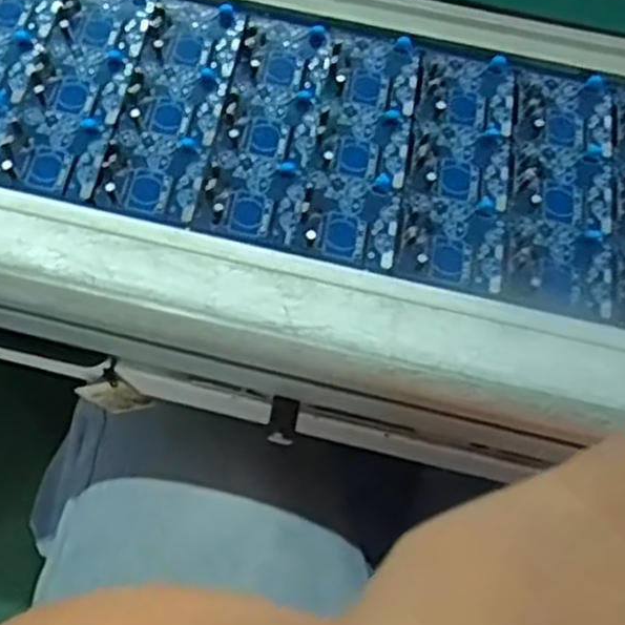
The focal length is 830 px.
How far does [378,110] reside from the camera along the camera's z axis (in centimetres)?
41.8

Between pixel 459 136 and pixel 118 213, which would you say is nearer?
pixel 118 213

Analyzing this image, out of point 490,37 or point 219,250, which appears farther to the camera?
point 490,37

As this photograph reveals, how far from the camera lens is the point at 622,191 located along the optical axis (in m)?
0.424

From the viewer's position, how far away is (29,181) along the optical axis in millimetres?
378

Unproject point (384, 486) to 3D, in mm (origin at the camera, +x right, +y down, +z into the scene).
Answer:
(47, 116, 609)

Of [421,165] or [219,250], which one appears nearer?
[219,250]

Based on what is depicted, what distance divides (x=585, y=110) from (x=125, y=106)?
23.8cm

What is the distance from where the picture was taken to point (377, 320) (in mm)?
368

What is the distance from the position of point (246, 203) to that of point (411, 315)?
0.091 metres

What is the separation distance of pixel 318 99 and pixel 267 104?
0.027m

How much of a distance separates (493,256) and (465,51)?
11.7 centimetres

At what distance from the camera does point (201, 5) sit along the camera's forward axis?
0.422 m

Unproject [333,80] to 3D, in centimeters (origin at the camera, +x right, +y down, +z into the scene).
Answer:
(1.1, -11.8, 41.4)

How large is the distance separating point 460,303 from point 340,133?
10.1 centimetres

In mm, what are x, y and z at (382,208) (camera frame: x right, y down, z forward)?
(33, -50, 400)

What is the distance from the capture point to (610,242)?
41.3 centimetres

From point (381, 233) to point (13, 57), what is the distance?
0.677ft

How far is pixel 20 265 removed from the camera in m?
0.350

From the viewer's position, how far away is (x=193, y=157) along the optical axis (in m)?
0.394

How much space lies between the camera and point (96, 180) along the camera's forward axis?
382 millimetres
